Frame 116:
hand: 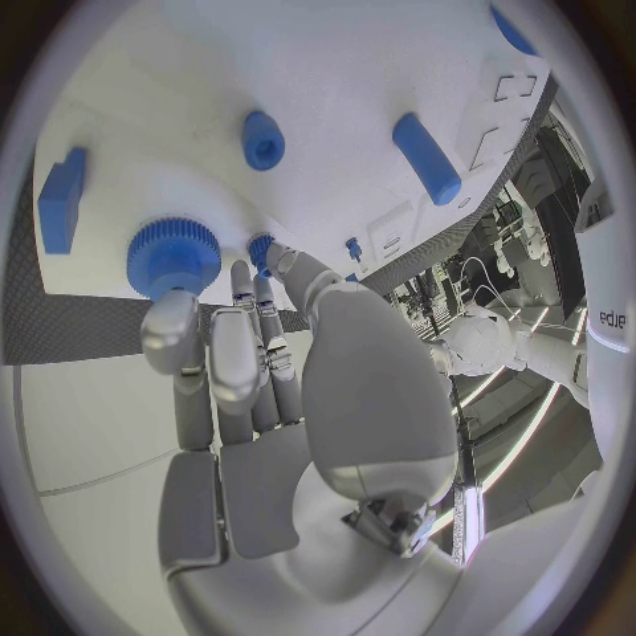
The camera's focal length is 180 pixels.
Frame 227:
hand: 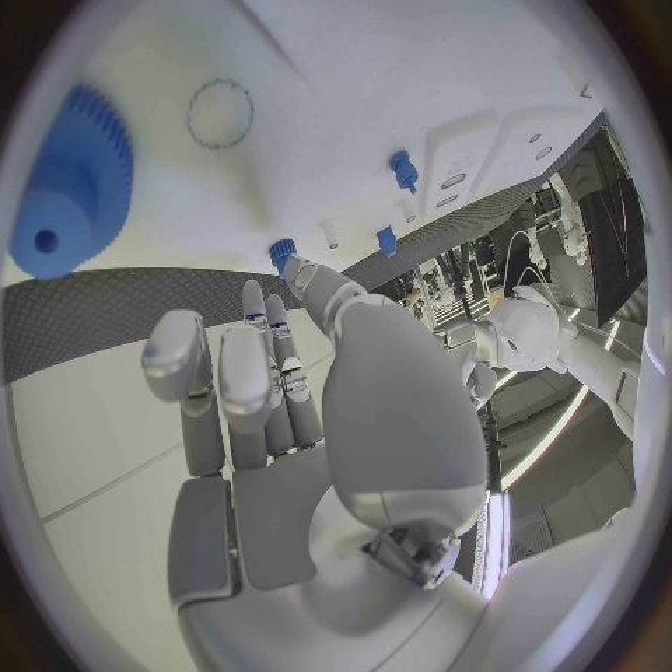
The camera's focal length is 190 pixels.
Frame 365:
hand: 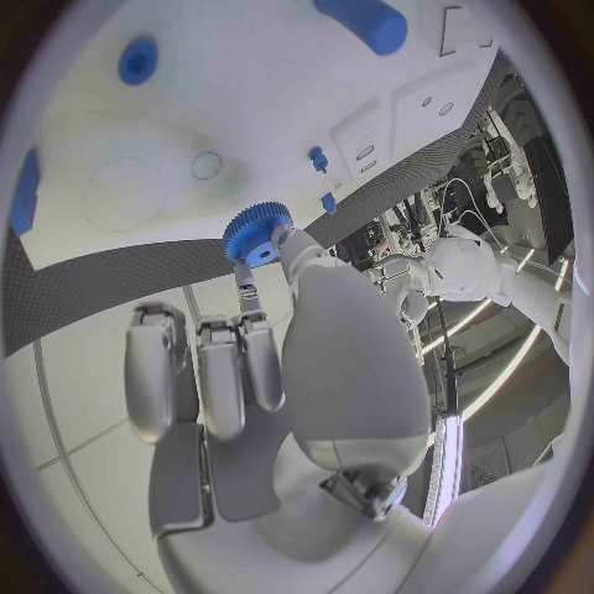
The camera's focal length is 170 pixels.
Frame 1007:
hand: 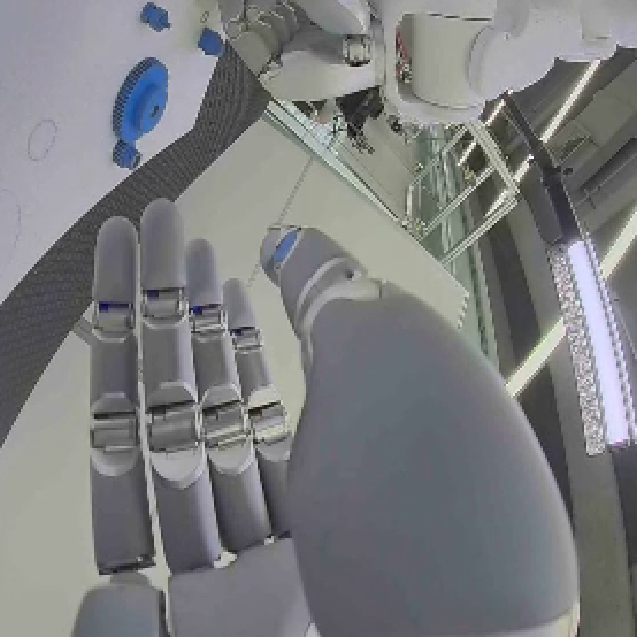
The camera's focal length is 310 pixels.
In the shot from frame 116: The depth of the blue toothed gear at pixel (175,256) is 80 millimetres.
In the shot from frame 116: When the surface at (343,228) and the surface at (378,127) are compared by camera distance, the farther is the surface at (343,228).
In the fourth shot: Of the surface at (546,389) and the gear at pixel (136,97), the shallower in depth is the gear at pixel (136,97).
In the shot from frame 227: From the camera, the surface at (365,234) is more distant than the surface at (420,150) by 106 millimetres.
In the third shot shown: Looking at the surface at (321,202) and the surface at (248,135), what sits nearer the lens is the surface at (248,135).
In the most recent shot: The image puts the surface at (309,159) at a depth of 1308 millimetres.
